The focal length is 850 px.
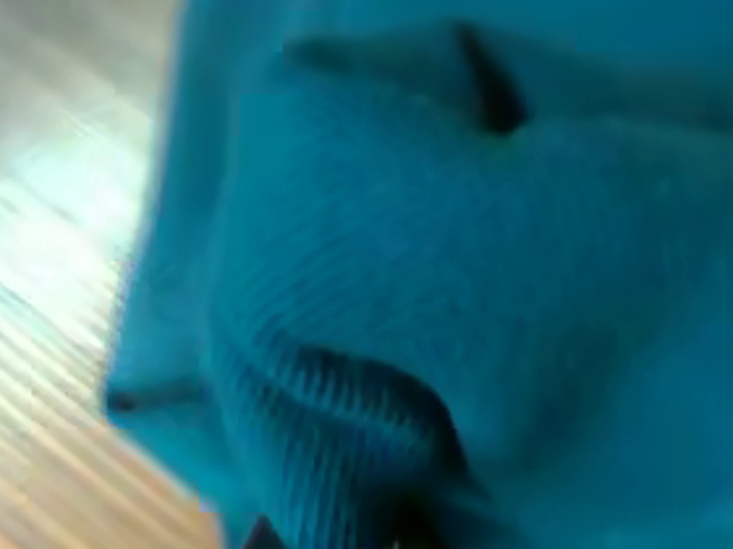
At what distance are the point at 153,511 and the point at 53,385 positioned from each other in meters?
0.051

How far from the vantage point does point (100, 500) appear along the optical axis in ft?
0.919

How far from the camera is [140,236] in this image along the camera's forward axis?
9.56 inches

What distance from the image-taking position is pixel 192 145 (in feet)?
0.743

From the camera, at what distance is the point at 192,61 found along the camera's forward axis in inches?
8.67

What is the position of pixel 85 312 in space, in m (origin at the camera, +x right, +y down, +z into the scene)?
(-0.085, 0.011, 0.259)

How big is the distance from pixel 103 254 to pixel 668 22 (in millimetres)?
166

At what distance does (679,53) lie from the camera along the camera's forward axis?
18.3 centimetres

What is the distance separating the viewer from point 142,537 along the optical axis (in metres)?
0.279

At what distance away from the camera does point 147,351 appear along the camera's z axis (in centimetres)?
25.1

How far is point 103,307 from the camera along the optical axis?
25.6 cm

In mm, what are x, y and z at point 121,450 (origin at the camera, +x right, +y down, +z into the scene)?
(-77, 55, 271)

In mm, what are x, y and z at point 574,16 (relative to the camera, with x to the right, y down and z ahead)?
(46, -58, 187)

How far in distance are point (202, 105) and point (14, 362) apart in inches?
4.44

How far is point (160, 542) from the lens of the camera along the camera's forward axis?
0.278 metres
